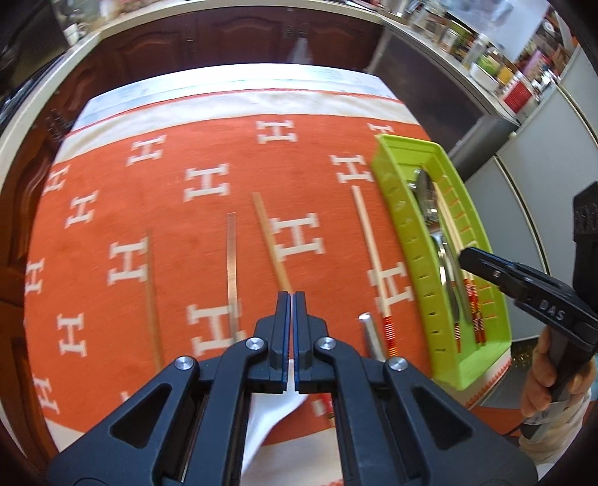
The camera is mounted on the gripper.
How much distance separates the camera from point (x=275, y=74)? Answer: 35.9 cm
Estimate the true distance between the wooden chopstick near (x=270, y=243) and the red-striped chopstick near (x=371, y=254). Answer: 10.4 cm
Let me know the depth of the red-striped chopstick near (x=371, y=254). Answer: 22.9 cm
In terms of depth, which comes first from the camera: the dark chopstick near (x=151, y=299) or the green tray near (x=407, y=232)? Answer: the dark chopstick
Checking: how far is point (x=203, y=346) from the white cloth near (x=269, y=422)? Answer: 8.7 cm
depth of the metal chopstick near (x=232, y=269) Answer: 20.3 cm
